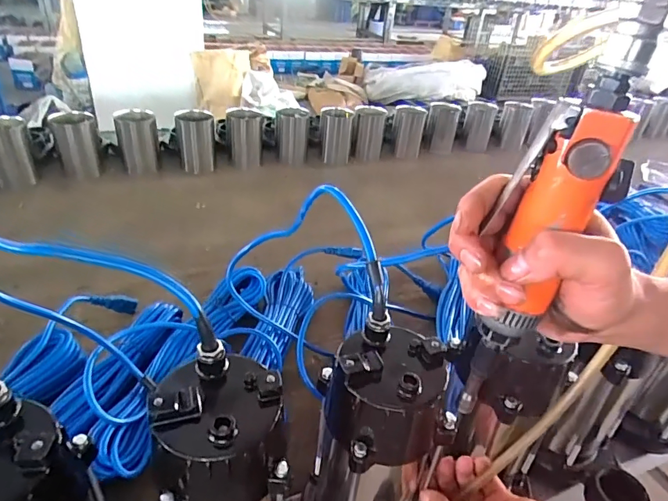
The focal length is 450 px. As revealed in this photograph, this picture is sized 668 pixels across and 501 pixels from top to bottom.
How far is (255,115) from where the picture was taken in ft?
3.78

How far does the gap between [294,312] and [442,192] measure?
793mm

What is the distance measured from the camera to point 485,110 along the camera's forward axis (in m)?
1.46

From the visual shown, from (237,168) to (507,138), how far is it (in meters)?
0.98

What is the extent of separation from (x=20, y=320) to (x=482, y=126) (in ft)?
4.54

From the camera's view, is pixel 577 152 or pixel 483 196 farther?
pixel 483 196

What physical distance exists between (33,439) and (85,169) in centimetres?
95.8

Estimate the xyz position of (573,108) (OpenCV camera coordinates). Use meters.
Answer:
(0.117, -0.069, 0.220)

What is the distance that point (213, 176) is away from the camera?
3.825ft

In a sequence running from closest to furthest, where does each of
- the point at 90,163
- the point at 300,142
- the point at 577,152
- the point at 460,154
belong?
the point at 577,152 < the point at 90,163 < the point at 300,142 < the point at 460,154

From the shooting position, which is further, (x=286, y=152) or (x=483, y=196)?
(x=286, y=152)

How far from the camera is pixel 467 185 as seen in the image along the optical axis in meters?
1.37

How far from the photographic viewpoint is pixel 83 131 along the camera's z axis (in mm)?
1019

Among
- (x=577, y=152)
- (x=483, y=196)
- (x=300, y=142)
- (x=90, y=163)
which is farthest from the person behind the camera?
(x=300, y=142)

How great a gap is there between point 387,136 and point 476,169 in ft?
1.03

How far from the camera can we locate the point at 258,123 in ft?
3.77

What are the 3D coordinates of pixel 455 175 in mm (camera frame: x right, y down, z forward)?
(367, -227, 1360)

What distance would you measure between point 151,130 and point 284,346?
2.399 feet

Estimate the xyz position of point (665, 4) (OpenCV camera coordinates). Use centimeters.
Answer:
(14.4, -10.6, 19.6)

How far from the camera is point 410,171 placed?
4.392ft

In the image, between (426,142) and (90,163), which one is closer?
(90,163)

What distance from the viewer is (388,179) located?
132.2cm

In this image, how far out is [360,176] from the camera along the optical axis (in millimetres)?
1312
